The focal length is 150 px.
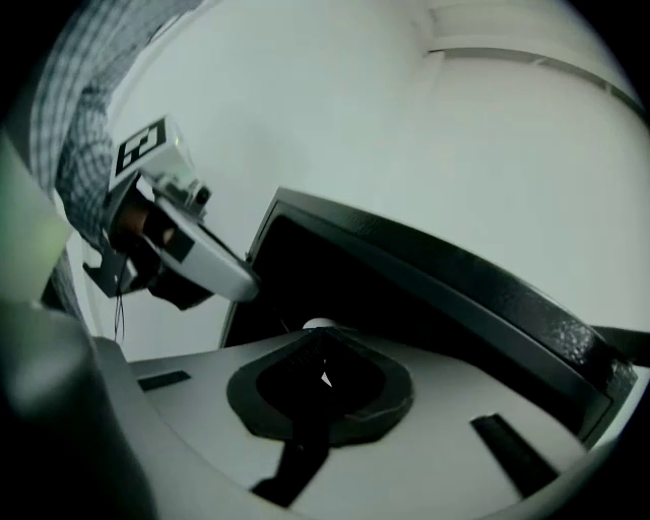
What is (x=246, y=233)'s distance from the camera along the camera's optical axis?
1.580ft

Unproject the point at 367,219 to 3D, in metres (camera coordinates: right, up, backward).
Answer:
(0.027, 0.023, -0.094)

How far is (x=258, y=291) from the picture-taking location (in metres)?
0.110

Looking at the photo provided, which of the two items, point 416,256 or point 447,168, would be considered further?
point 447,168

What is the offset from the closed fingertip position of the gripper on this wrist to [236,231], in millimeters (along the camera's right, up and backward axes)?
(-282, 134, -352)

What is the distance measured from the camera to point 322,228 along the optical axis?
117mm

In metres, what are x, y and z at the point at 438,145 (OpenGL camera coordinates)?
(0.452, 0.438, -0.449)

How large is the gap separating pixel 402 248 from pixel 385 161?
0.711 metres

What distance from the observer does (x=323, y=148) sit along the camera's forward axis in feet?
1.665

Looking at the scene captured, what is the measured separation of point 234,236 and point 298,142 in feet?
1.247

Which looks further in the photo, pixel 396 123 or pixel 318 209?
pixel 396 123

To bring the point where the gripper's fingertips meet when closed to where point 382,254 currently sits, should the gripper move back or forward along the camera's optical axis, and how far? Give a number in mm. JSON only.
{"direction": "back", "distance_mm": 24}

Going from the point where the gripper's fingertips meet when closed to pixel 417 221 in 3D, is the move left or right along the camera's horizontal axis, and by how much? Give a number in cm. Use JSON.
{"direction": "right", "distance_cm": 32.5}

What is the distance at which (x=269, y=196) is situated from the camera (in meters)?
0.475

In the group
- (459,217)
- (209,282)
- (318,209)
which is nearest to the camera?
(209,282)

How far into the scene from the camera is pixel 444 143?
0.432m

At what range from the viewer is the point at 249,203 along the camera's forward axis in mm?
448

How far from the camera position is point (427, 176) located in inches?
18.53

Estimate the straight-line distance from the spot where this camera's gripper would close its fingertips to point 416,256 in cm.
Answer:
8.3

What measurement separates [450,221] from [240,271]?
55.9 centimetres

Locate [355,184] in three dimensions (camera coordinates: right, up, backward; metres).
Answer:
(0.143, 0.327, -0.658)

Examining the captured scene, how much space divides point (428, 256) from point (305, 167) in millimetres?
551

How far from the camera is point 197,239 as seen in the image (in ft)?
0.273

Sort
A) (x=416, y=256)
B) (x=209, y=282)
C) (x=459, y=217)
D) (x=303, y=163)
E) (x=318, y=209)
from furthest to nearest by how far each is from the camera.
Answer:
(x=303, y=163) > (x=459, y=217) > (x=318, y=209) > (x=209, y=282) > (x=416, y=256)

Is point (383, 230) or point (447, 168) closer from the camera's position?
point (383, 230)

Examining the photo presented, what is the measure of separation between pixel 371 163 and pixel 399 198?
0.261 m
